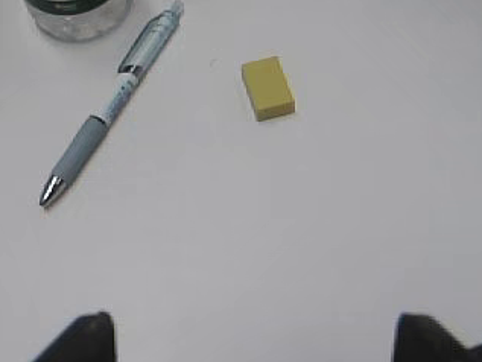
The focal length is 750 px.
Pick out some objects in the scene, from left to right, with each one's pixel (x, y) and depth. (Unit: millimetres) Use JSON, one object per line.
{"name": "gray pen", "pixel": [160, 29], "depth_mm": 434}
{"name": "yellow block", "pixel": [269, 93], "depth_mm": 399}

